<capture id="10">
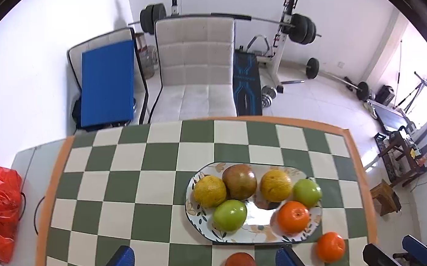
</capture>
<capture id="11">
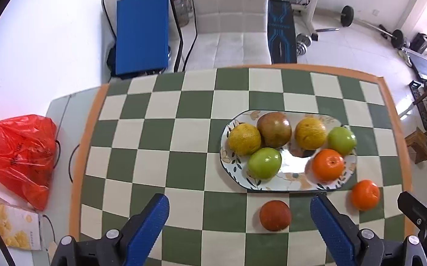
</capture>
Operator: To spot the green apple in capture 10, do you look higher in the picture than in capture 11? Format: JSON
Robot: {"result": "no"}
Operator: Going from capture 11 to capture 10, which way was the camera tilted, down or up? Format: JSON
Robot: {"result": "up"}
